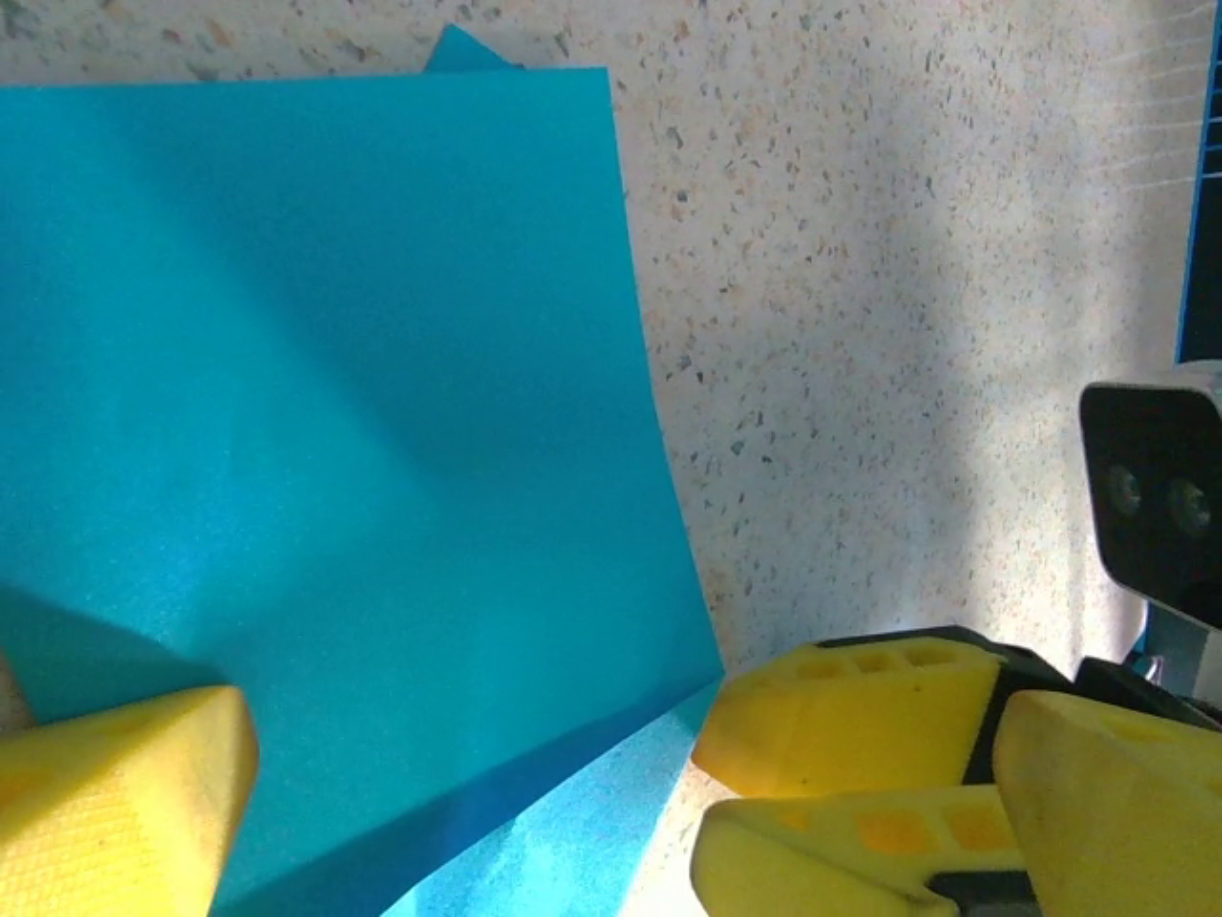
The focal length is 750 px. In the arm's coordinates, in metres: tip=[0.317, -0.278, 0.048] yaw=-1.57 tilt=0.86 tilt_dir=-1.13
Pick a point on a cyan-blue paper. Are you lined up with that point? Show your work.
Cyan-blue paper: pixel (333, 453)
Going straight down, the gripper lands at: (462, 653)
Offset right in the picture ≈ -0.019 m
Offset up in the picture ≈ 0.033 m
Picture right, in the arm's axes = (cos(yaw), sin(yaw)) = (cos(-1.57), sin(-1.57)) = (0.001, -1.000)
Picture up, in the arm's axes = (-sin(yaw), cos(yaw)) = (1.000, 0.001)
Move = offset right · picture right + offset up · picture up = -0.019 · (0.001, -1.000) + 0.033 · (1.000, 0.001) = (0.033, 0.019) m
New position = tip + move = (0.317, -0.278) + (0.033, 0.019) = (0.350, -0.259) m
Distance to move = √(0.033² + 0.019²) = 0.038 m
Lined up (within 0.02 m)? 0.038 ≥ 0.02, so no
